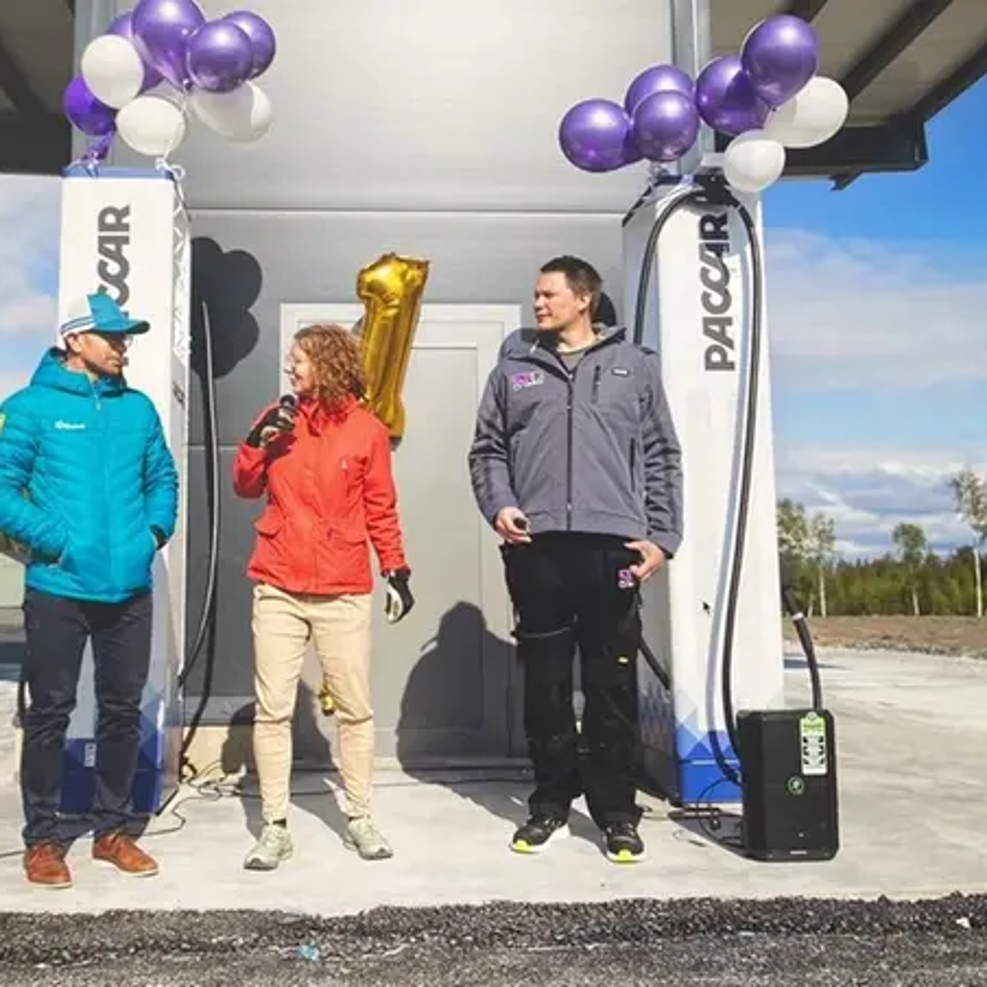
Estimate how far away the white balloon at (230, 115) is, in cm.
405.5
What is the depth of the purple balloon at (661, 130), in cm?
373.6
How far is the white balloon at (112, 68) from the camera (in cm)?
389.3
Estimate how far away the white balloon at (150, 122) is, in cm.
394.9
